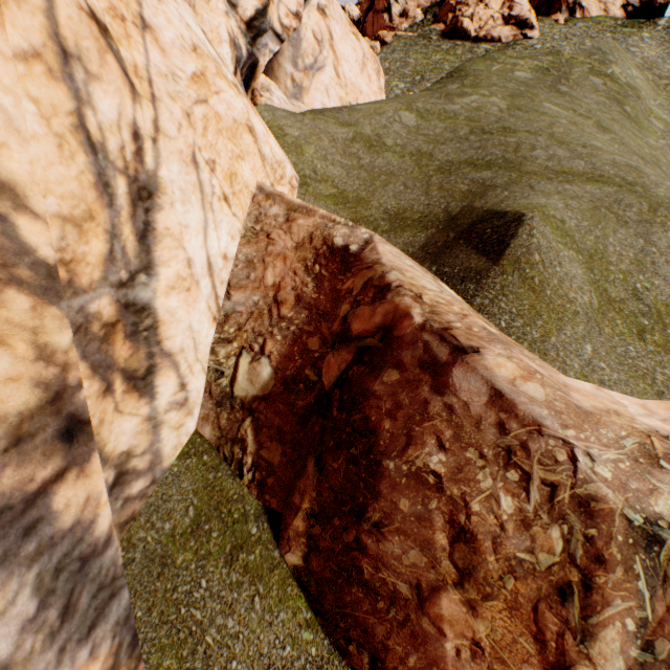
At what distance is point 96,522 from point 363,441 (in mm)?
2672

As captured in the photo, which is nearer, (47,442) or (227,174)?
(47,442)

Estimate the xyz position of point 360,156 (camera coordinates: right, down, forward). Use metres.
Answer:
(0.89, -6.21, 11.66)

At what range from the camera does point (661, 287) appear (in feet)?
21.5

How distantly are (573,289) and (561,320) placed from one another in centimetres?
83

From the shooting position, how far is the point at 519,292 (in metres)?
5.91

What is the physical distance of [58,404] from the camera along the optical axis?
268cm

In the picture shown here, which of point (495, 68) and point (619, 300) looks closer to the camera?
point (619, 300)

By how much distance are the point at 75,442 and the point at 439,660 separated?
3.75 meters

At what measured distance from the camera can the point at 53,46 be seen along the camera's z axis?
3.34m

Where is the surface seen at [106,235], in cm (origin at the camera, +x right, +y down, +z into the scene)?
(-282, -123, 414)

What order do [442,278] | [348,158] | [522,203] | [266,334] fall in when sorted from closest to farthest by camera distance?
[266,334] < [442,278] < [522,203] < [348,158]

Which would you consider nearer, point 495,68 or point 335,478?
point 335,478

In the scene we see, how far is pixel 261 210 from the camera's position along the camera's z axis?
7633 mm

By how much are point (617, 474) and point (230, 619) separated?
441 cm

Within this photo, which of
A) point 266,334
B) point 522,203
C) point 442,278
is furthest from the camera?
point 522,203

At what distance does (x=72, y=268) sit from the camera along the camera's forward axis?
3.66m

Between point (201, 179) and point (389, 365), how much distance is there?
15.9 ft

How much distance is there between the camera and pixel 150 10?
18.0ft

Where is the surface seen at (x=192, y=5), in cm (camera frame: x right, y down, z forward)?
(-369, -849, 864)

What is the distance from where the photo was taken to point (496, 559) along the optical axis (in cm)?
319

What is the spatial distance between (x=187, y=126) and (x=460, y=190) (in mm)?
7038

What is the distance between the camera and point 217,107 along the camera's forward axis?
261 inches
